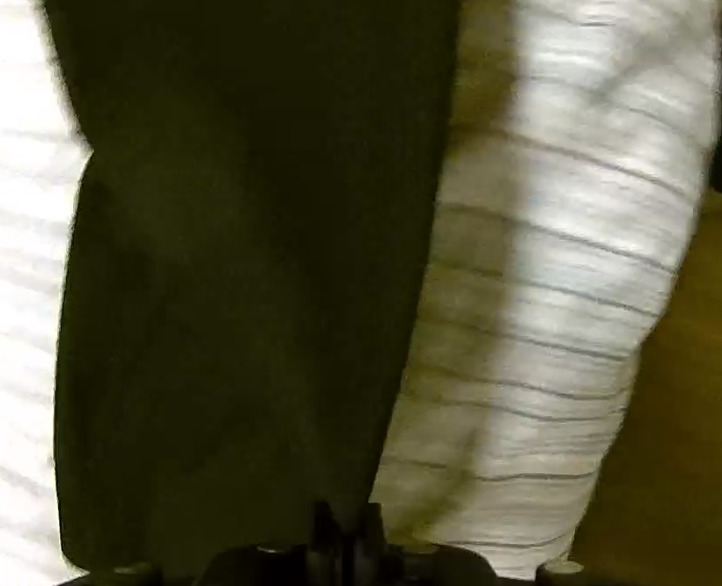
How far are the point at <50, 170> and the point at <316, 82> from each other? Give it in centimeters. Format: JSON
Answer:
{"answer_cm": 12.6}
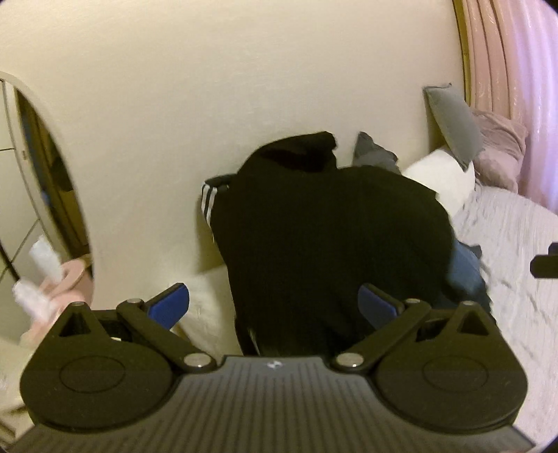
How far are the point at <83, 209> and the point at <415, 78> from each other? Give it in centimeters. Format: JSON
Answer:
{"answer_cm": 121.3}
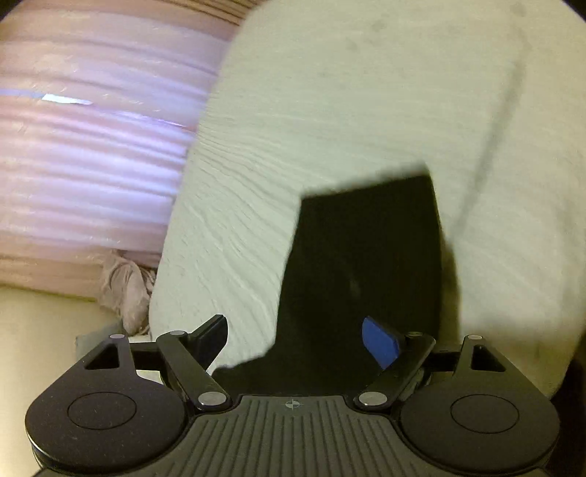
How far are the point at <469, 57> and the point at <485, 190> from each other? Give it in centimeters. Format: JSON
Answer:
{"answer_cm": 12.0}
